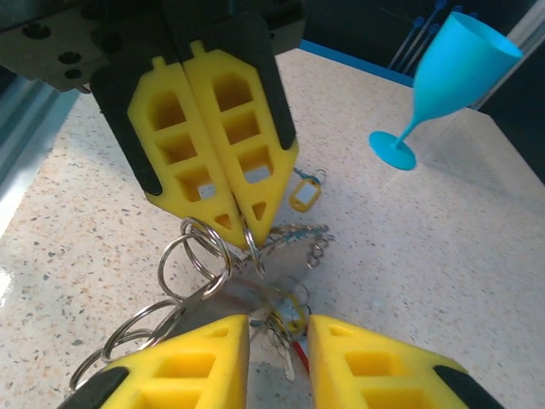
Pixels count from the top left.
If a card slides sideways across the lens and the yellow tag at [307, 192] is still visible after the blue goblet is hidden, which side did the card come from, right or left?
right

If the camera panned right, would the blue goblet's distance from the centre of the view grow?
no

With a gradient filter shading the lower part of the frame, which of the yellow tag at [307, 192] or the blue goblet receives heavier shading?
the yellow tag

